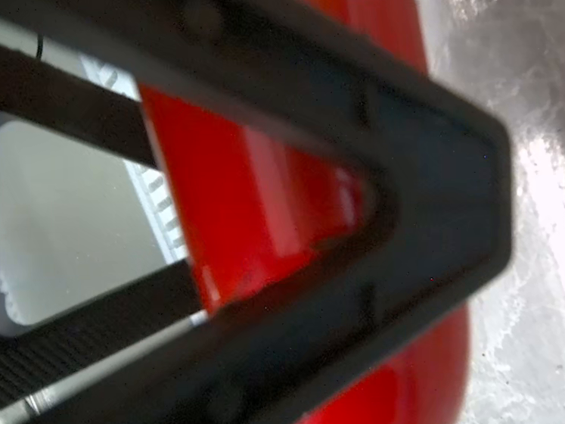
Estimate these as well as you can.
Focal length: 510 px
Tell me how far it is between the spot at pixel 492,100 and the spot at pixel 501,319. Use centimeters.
About 6.6 centimeters, straight-line.
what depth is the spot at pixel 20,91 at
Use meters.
Looks like 0.101 meters.
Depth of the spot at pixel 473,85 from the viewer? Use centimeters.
Roughly 14.4 centimeters.
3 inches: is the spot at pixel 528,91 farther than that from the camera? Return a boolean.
True
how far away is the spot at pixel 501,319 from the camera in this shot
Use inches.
About 6.1 inches from the camera.
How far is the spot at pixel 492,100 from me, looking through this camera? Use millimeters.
Around 140 millimeters.
